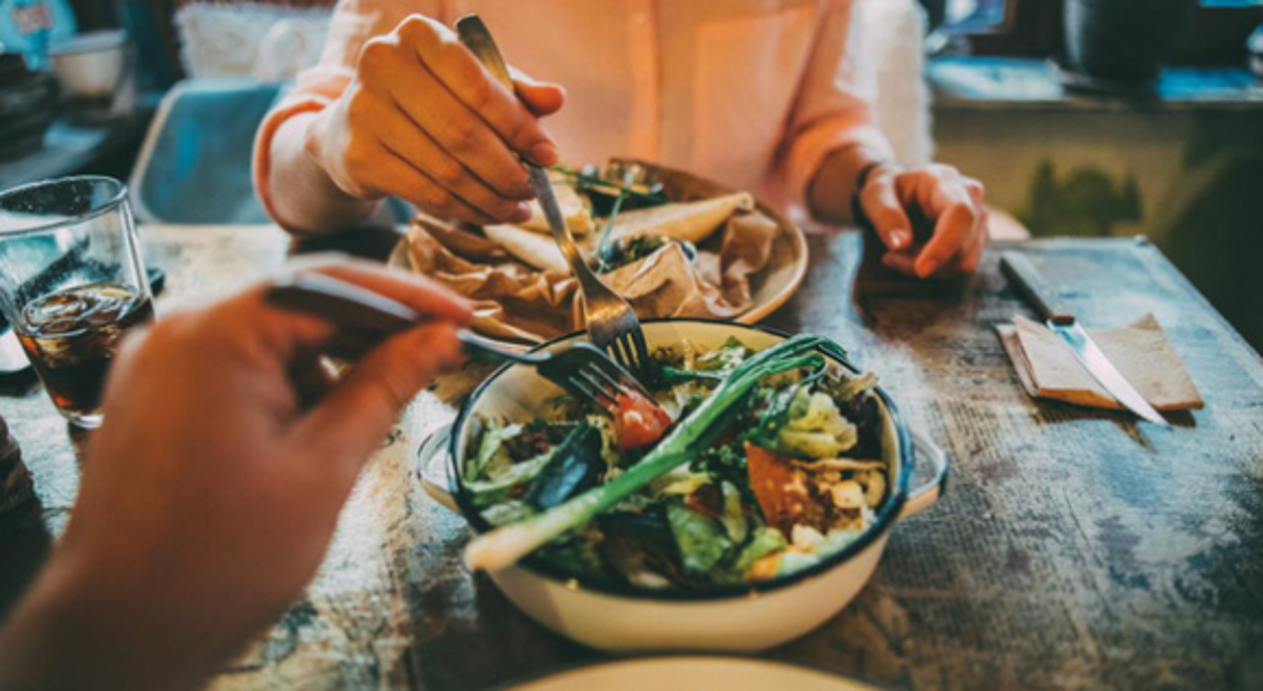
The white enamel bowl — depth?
about 37.5 centimeters
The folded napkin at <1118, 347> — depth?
about 61.8 centimeters
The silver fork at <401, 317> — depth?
about 36.2 centimeters
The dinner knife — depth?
about 63.3 centimeters
